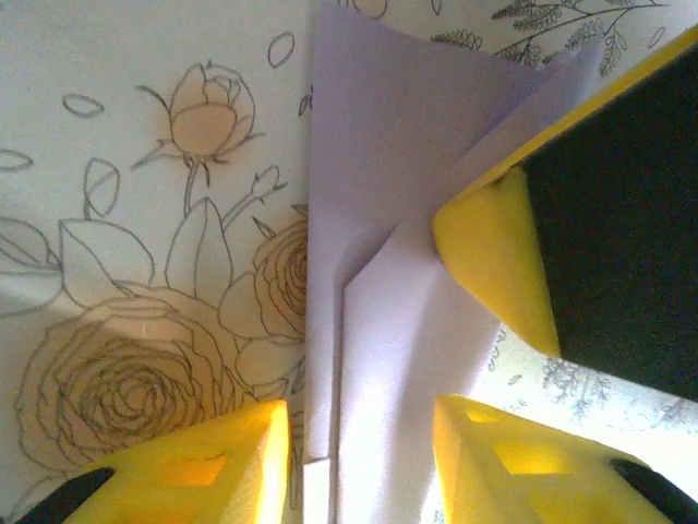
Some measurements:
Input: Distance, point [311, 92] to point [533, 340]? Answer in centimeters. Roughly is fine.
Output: 7
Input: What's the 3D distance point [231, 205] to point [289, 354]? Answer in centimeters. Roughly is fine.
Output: 3
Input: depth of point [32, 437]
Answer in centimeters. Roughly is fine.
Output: 8
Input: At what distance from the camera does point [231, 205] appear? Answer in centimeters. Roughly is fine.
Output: 9
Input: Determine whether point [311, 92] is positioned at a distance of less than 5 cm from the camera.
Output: nope
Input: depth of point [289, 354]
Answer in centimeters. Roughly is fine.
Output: 9
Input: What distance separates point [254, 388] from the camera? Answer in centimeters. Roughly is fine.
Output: 9
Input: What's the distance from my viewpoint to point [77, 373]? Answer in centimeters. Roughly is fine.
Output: 8
